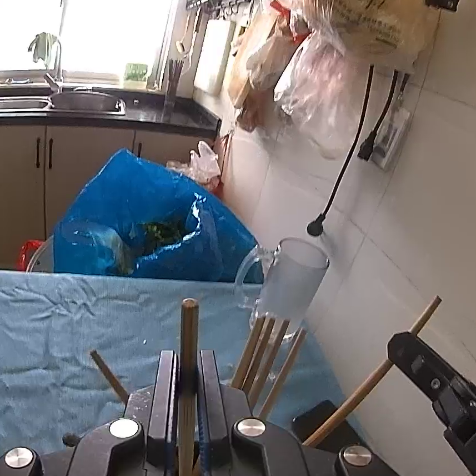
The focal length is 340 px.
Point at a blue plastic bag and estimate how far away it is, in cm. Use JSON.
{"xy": [99, 238], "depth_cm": 75.0}
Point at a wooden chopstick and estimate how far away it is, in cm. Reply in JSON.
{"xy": [111, 377], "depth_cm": 20.4}
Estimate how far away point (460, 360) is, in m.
0.362
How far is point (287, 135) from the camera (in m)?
0.837
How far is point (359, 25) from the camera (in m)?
0.361
